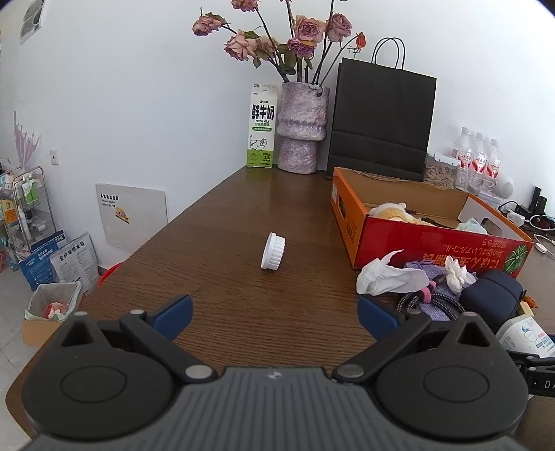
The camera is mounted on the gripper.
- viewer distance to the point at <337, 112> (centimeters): 58.4
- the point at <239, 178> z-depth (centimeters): 58.9
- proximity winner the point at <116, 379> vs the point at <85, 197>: point at <116, 379>
